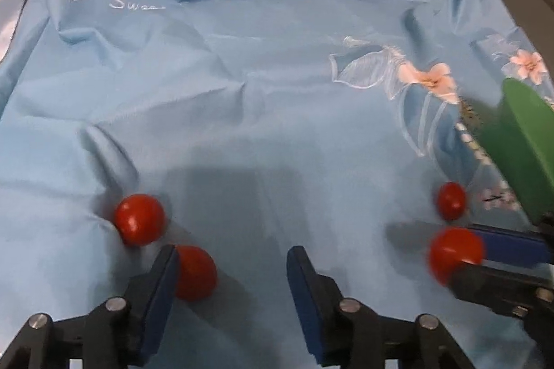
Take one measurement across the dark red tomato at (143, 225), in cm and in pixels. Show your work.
Physical size ~ 2.8 cm
Edges: (128, 196), (152, 242)
Size in the image = sqrt((152 - 128)**2 + (242 - 196)**2) = 52 px
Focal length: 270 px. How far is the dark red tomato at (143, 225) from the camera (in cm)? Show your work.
Depth = focal length * physical size / size in the image = 270 * 2.8 / 52 = 14.5 cm
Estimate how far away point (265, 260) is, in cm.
14.9
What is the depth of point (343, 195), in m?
0.173
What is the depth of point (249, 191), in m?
0.172
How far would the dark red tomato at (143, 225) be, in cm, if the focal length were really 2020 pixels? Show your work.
Depth = focal length * physical size / size in the image = 2020 * 2.8 / 52 = 108.8 cm
